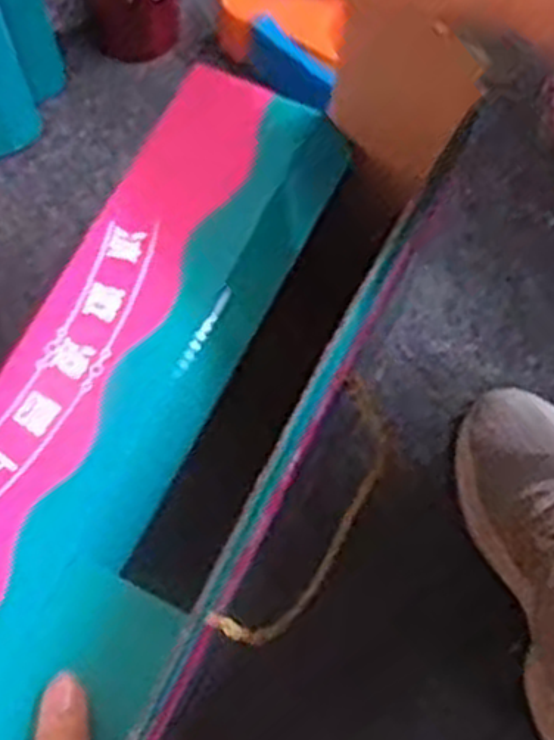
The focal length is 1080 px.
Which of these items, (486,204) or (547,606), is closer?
(547,606)

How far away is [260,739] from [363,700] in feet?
0.252

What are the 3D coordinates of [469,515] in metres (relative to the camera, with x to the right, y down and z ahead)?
(0.129, 0.098, 0.723)

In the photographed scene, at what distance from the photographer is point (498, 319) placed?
31.40 inches

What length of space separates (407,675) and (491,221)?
0.335 metres

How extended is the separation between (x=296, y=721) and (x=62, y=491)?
0.337 meters

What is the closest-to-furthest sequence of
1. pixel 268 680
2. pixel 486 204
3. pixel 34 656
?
pixel 34 656 → pixel 268 680 → pixel 486 204

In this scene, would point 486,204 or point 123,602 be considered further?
point 486,204

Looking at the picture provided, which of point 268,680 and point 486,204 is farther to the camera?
point 486,204

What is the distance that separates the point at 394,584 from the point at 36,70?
0.459m

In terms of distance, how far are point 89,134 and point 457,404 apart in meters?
0.347

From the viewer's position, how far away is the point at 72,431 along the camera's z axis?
479 mm

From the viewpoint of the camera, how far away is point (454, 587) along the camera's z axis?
2.480 ft

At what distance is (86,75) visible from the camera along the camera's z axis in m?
0.849

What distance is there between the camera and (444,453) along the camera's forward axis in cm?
76.0

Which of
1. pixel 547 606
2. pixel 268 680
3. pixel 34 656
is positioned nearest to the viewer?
pixel 34 656

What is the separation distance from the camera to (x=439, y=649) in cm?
75.1

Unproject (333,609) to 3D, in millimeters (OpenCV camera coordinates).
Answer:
(40, 168, 751)

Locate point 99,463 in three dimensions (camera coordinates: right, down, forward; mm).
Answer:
(-79, 42, 475)

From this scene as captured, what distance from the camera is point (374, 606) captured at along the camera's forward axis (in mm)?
753

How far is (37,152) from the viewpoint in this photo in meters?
0.830

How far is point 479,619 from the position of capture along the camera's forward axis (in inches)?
29.65

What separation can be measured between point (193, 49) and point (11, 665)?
1.857ft
